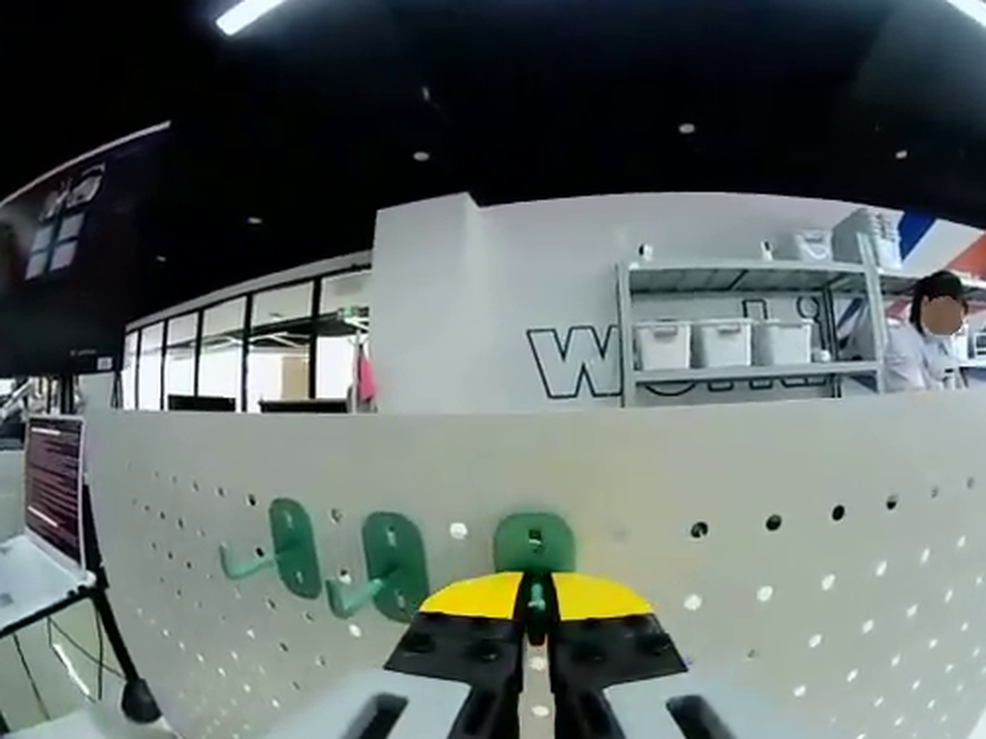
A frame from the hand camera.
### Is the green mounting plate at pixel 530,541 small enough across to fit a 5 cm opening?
Yes

